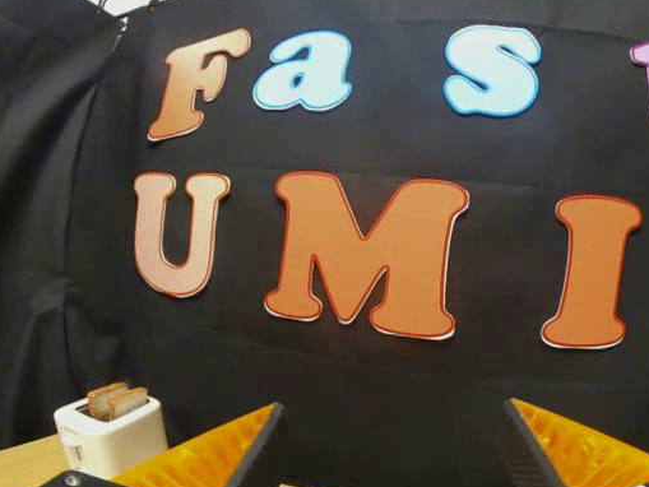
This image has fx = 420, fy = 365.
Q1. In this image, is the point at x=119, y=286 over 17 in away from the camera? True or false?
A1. true

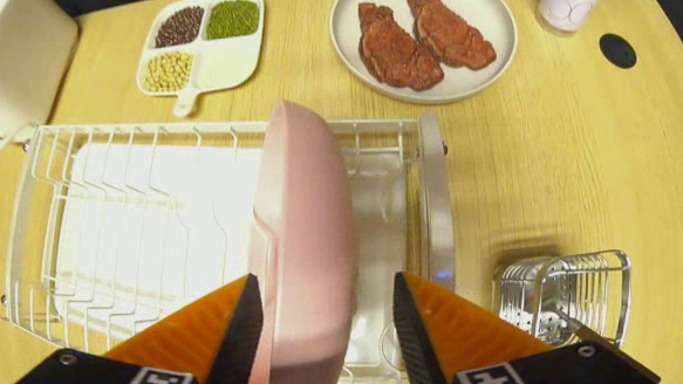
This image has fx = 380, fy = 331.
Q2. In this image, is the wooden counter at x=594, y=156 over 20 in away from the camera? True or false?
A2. false

